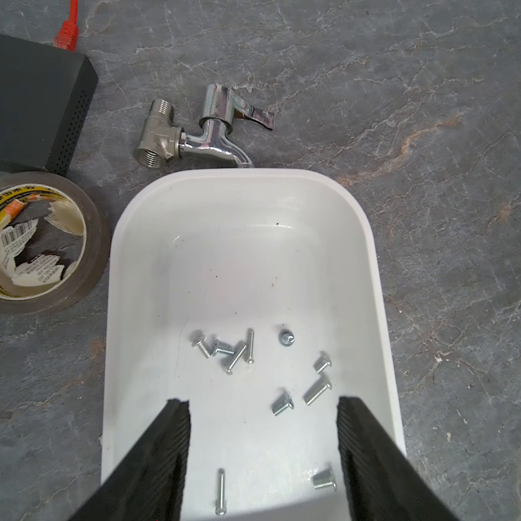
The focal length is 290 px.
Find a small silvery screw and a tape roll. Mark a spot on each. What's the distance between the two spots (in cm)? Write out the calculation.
Small silvery screw: pixel (323, 384), depth ≈ 22.2 cm
Tape roll: pixel (4, 196), depth ≈ 21.6 cm
Offset across the image ≈ 27.3 cm
Depth offset = 22.2 - 21.6 = 0.6 cm
Total distance = √(offset across the image² + depth offset²) = √(27.3² + 0.6²) = 27.3 cm
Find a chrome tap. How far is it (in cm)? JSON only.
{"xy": [166, 143], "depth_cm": 23.4}
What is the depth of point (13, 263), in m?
0.209
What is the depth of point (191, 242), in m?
0.237
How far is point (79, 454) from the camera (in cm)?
20.1
